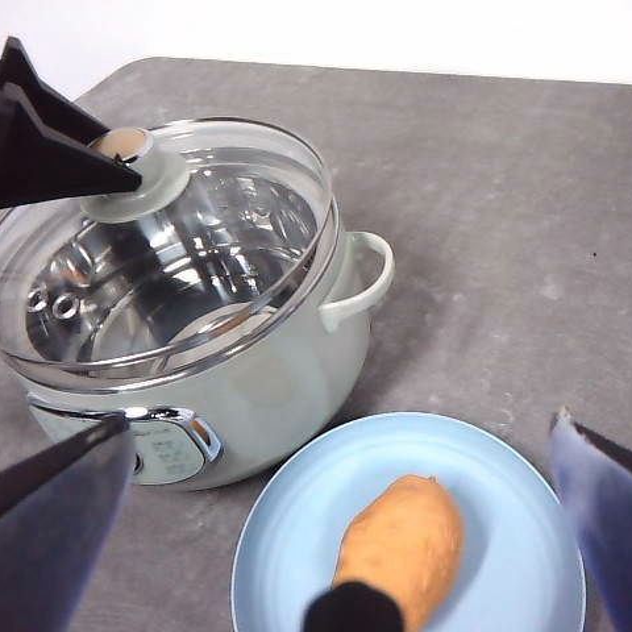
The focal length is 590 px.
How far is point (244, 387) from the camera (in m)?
0.346
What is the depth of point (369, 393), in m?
0.457
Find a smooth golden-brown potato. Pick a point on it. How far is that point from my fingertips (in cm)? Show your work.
Where the fingertips would meet: at (343, 428), depth ≈ 13.4 cm
Smooth golden-brown potato: at (400, 547), depth ≈ 31.4 cm
Ahead = object depth - fingertip depth = 31.4 - 13.4 = 18.0 cm
Right of the fingertips ≈ 3.0 cm
Down from the fingertips ≈ 9.7 cm
Total distance = sqrt(ahead^2 + right^2 + down^2) = sqrt(18.0^2 + 3.0^2 + 9.7^2) = 20.7 cm
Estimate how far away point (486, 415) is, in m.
0.426
